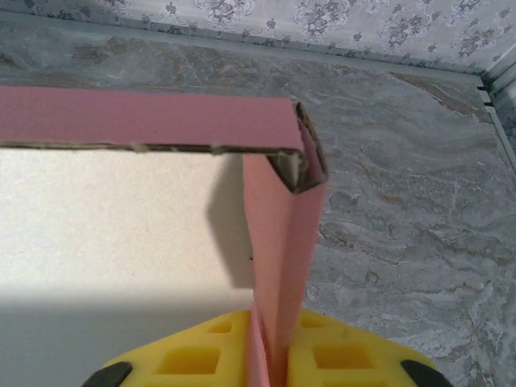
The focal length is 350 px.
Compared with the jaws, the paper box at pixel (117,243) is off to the left.
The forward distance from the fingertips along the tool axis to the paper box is 23 millimetres.
